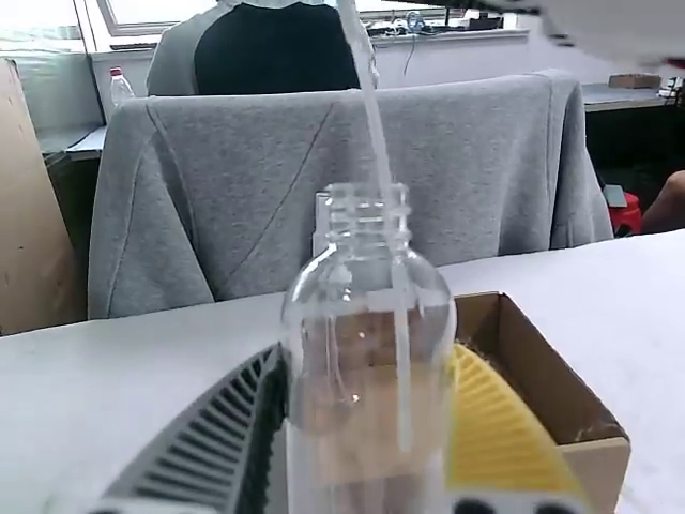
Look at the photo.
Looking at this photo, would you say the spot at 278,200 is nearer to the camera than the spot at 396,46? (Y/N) Y
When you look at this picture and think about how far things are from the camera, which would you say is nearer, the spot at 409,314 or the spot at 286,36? the spot at 409,314
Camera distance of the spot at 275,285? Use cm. around 50.6 centimeters
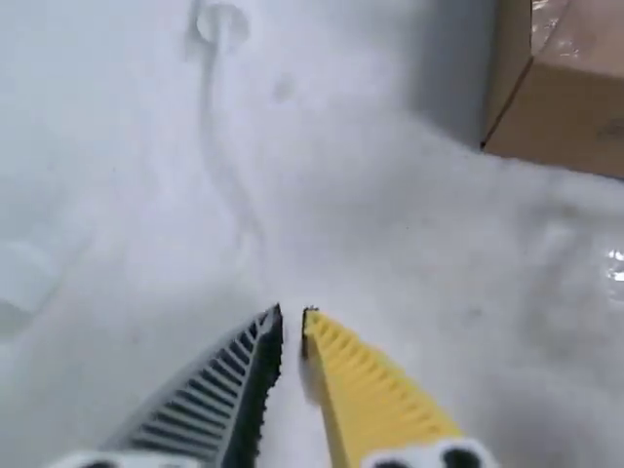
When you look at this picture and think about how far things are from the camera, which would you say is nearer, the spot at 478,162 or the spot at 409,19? the spot at 478,162
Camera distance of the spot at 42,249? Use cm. around 17.8 centimeters
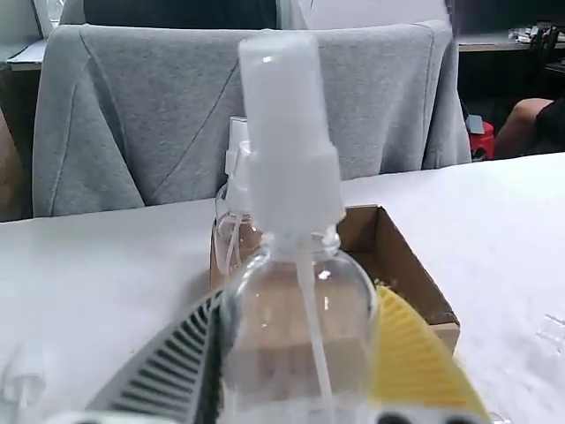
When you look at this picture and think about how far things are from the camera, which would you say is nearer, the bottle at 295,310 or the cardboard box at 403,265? the bottle
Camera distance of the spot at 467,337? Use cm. around 31.4 centimeters
